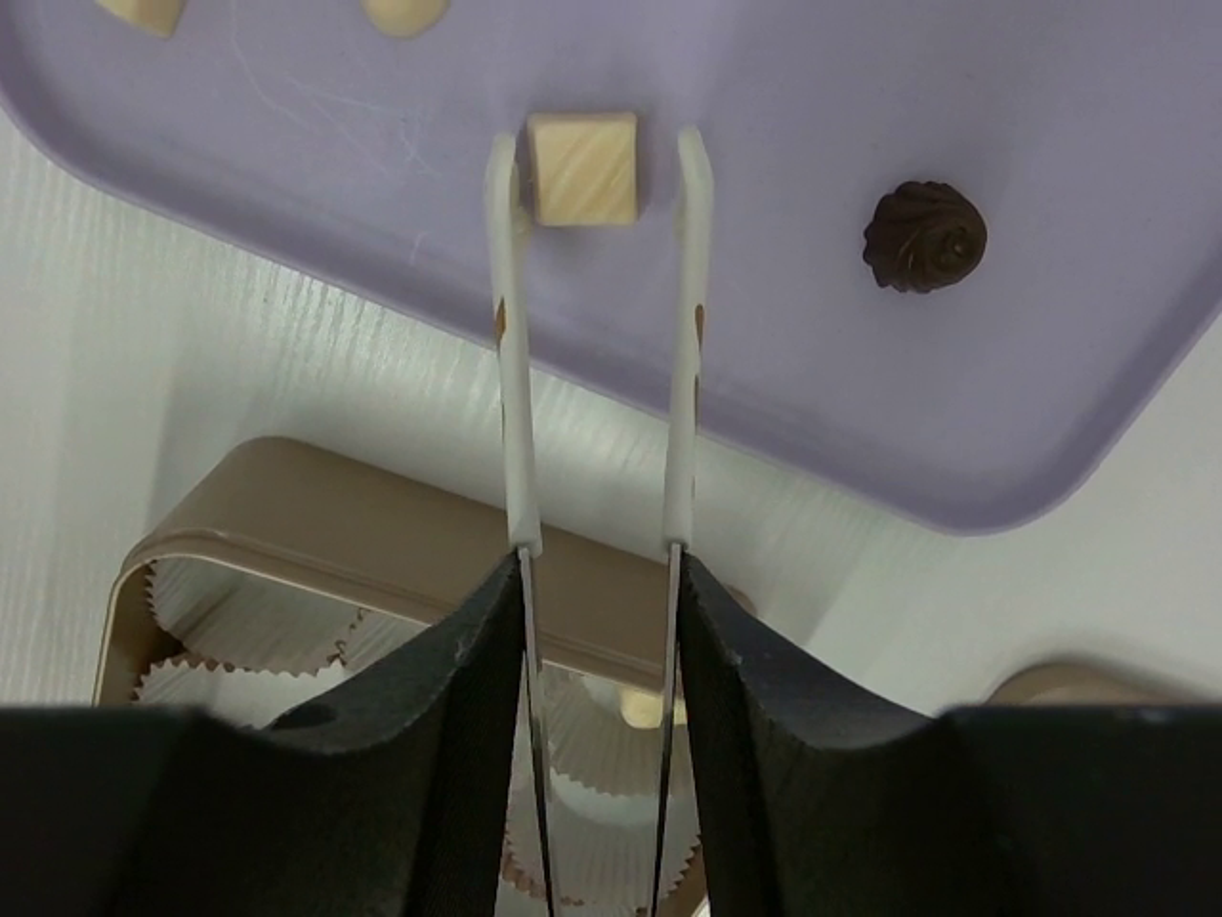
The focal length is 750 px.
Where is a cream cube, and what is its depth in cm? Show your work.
Location: (583, 153)
Opposite edges: (582, 115), (582, 224)
Apparent span = 224 - 115 = 109 px
True span ≈ 2.4 cm
Depth = focal length * true span / apparent span = 750 * 2.4 / 109 = 16.5 cm
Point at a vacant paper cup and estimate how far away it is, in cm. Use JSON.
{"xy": [243, 698], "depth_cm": 26.0}
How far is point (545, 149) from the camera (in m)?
0.177
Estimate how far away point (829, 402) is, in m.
0.219
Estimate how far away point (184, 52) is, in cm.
17.3
